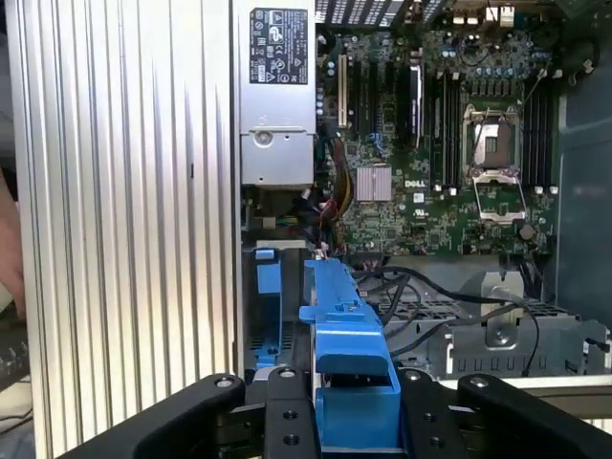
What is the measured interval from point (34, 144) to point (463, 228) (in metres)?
0.578

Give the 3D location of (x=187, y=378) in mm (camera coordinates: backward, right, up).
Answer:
(-517, -161, -197)

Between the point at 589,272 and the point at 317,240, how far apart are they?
0.326 meters

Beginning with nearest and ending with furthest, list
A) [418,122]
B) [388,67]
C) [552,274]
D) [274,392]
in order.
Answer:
[274,392] < [418,122] < [388,67] < [552,274]

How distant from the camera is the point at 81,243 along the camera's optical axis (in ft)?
1.644

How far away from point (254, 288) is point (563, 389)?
12.44 inches

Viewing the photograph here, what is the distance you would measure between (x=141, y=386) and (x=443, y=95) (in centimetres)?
55.9

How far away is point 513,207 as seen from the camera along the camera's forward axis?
0.501m

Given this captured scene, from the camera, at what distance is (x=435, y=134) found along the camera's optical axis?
0.485 metres

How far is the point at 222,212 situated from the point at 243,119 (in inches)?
7.80

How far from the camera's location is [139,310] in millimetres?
506

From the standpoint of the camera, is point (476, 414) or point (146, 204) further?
point (146, 204)

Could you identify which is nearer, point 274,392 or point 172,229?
point 274,392

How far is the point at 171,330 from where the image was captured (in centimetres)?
51.2

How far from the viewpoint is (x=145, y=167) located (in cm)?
50.0

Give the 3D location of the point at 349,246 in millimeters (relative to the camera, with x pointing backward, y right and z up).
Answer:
(-496, 57, -15)

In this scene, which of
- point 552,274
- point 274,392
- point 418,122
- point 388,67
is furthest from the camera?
point 552,274

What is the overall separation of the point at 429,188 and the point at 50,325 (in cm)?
53.2

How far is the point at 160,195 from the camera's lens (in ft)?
1.656

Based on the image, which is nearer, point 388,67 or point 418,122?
point 418,122

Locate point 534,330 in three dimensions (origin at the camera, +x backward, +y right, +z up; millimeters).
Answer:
(-425, 259, -108)

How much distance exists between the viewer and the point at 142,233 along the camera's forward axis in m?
0.503

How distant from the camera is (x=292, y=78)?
1.086 feet
